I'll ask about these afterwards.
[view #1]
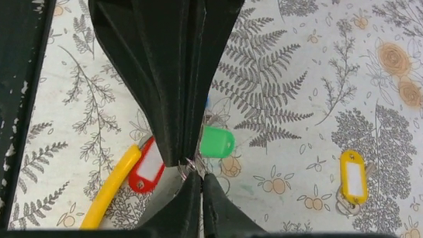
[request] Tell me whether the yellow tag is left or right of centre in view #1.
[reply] right
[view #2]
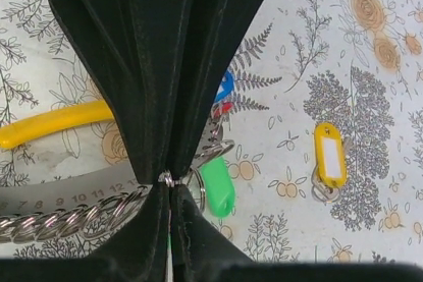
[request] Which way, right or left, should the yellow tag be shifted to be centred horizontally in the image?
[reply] left
